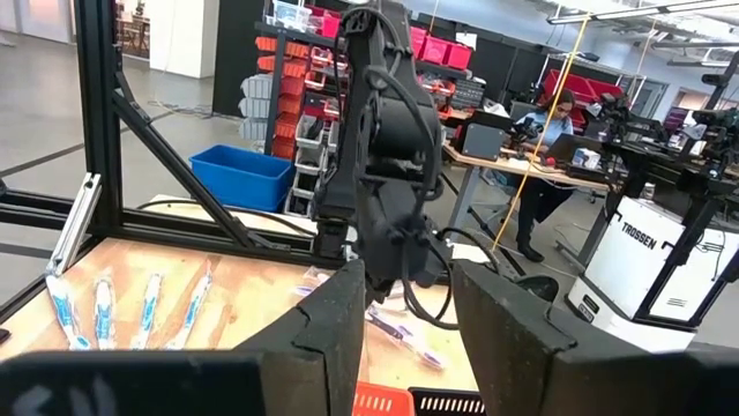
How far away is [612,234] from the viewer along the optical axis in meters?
2.206

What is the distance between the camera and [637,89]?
180.66 inches

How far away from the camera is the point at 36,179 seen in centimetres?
226.2

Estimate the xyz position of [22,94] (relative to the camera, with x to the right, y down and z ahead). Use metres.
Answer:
(-3.422, -1.132, 3.630)

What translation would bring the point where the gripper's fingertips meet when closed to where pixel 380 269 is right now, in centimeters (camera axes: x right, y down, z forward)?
(-0.2, 3.6, 22.8)

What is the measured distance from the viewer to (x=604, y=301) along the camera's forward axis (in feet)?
6.954

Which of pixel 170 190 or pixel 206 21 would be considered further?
pixel 206 21

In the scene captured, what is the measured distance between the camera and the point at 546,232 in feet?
11.342

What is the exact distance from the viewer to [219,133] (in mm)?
3810

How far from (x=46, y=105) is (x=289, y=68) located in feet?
9.231

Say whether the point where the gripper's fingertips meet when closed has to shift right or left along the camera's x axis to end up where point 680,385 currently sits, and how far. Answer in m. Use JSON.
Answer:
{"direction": "right", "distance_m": 0.020}

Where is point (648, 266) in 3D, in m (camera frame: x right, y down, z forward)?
(1.445, 0.295, 1.928)

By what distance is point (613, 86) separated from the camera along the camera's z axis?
176.55 inches

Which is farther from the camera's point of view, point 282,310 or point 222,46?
point 222,46

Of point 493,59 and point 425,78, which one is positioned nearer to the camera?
point 425,78

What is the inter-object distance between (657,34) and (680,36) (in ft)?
0.817

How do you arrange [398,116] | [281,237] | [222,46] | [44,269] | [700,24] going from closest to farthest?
[398,116], [44,269], [281,237], [222,46], [700,24]

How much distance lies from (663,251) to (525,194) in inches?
42.41

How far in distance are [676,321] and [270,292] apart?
2336 millimetres

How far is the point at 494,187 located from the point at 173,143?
9.825 feet

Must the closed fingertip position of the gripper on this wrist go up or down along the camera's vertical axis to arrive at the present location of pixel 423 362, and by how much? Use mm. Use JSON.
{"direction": "down", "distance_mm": 185}

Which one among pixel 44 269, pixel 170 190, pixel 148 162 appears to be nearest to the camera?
pixel 44 269

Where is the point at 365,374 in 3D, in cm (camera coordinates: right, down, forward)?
(-0.7, 20.3, 45.7)

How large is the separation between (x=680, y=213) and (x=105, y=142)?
234.5cm

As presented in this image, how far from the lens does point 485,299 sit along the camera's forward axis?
8.1 centimetres

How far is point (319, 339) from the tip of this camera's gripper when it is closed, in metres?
0.052

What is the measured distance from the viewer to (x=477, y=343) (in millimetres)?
86
